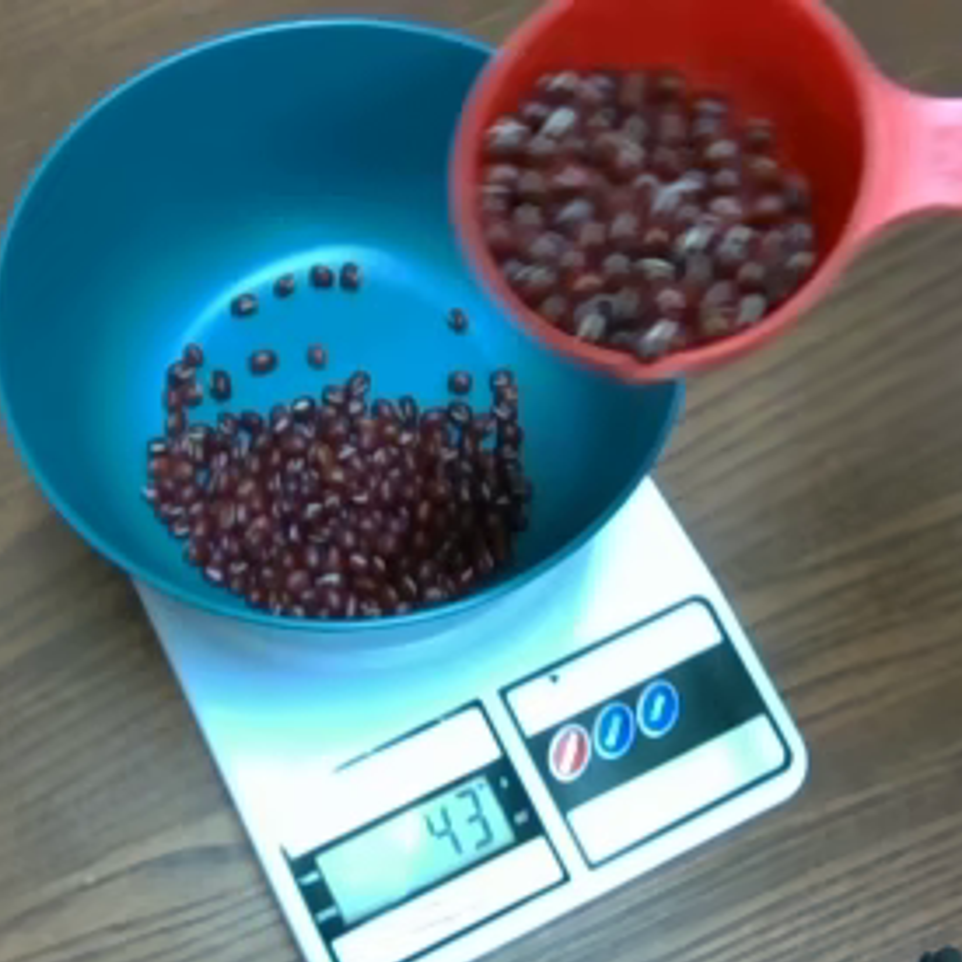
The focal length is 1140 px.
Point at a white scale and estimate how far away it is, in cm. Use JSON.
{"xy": [477, 764], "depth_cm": 31.8}
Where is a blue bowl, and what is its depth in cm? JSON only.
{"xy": [253, 169], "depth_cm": 32.6}
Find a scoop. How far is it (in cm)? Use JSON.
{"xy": [897, 152], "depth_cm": 16.4}
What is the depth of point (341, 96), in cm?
31.1
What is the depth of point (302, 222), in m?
0.341
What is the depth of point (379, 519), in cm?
31.3
